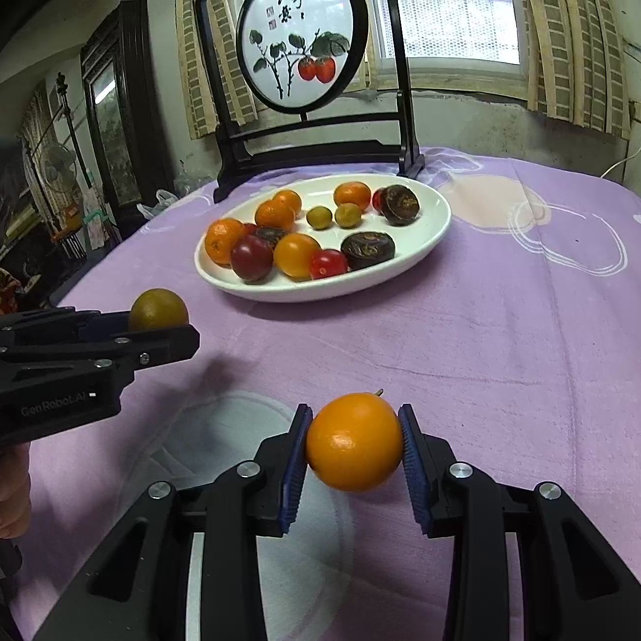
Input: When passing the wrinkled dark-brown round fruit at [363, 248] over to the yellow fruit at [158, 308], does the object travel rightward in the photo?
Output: no
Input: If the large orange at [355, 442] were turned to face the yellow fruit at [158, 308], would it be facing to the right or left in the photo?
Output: left
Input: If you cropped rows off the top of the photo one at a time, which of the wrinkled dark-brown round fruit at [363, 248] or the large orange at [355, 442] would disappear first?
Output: the wrinkled dark-brown round fruit
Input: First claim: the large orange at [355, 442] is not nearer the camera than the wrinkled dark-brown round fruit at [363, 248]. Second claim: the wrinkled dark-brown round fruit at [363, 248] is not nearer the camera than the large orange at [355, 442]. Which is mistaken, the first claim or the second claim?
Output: the first claim
